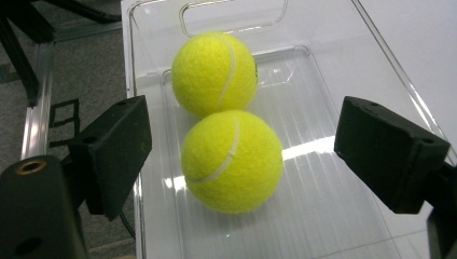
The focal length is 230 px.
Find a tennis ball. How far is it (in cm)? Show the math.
Position in the image: (232, 149)
Edges: (231, 111), (231, 213)
Apparent size = 213 − 111 = 102 px
Real size ≈ 6.2 cm
Depth = focal length × real size / apparent size = 230 × 6.2 / 102 = 14.0 cm
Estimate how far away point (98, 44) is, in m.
1.117
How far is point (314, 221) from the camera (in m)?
0.169
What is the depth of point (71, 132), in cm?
94.0
